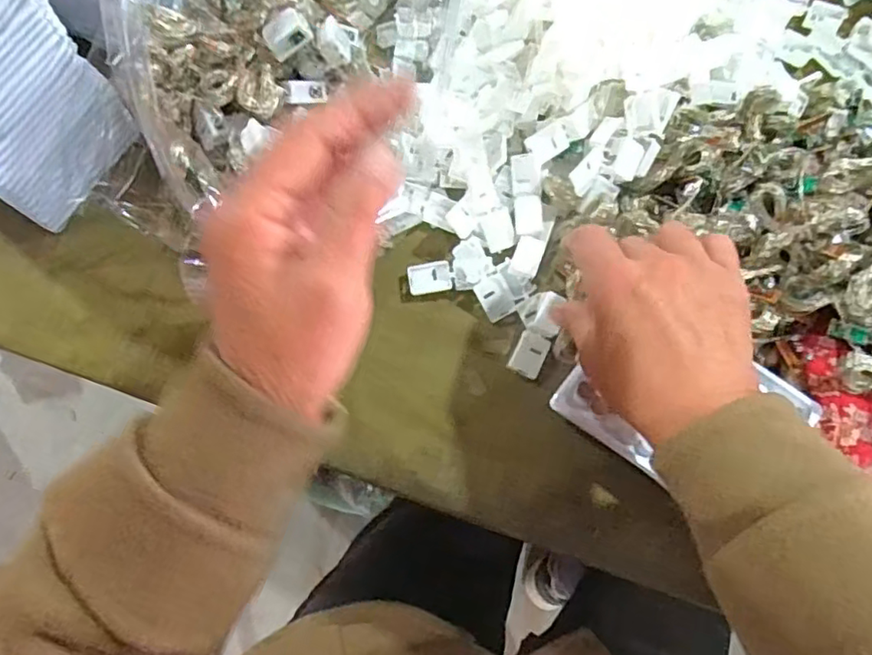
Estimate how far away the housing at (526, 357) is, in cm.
37.9
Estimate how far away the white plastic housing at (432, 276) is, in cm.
39.1
